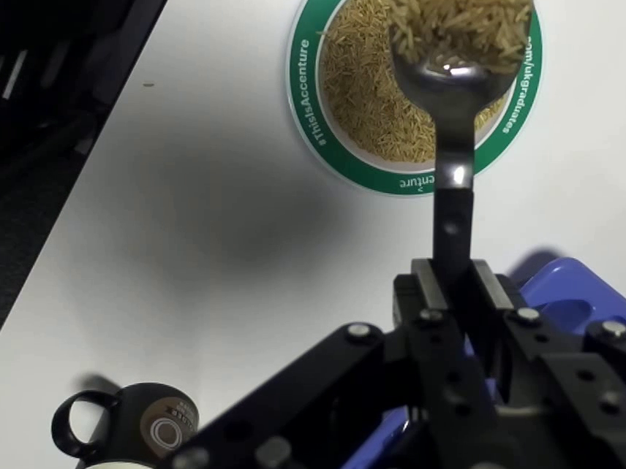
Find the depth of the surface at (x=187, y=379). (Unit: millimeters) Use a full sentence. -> The surface at (x=187, y=379) has a depth from the camera of 480 millimeters.
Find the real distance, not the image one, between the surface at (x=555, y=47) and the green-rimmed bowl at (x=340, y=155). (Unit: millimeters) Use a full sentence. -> The vector from the surface at (x=555, y=47) to the green-rimmed bowl at (x=340, y=155) has a length of 178 millimeters.
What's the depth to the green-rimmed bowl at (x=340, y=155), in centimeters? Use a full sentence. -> The green-rimmed bowl at (x=340, y=155) has a depth from the camera of 33.3 centimeters.
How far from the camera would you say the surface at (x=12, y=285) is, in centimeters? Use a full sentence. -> The estimated depth of the surface at (x=12, y=285) from the camera is 135.1 centimeters.
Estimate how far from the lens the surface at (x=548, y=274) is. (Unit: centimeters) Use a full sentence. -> The estimated depth of the surface at (x=548, y=274) from the camera is 38.3 centimeters.
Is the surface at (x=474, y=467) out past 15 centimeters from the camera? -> no
